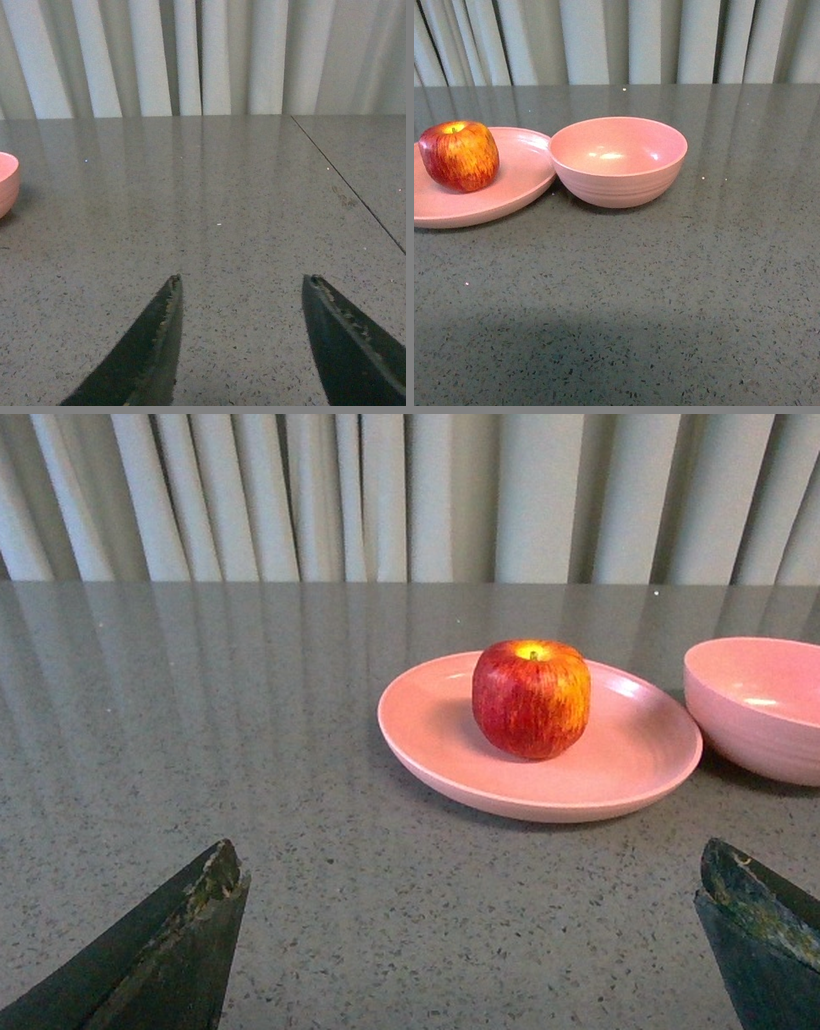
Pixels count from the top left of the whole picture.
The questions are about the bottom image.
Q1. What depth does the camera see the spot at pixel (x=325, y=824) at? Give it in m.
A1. Along the camera's viewing axis, the spot at pixel (x=325, y=824) is 0.285 m out.

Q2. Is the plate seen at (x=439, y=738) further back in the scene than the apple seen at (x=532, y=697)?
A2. Yes.

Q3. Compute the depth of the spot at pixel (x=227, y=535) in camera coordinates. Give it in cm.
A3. The estimated depth of the spot at pixel (x=227, y=535) from the camera is 68.4 cm.

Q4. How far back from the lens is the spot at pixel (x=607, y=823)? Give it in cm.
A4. The spot at pixel (x=607, y=823) is at a depth of 28.7 cm.

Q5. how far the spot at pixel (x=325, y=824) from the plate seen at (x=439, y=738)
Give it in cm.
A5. Straight-line distance, the spot at pixel (x=325, y=824) to the plate seen at (x=439, y=738): 10.1 cm.

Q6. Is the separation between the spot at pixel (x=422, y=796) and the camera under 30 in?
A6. Yes.

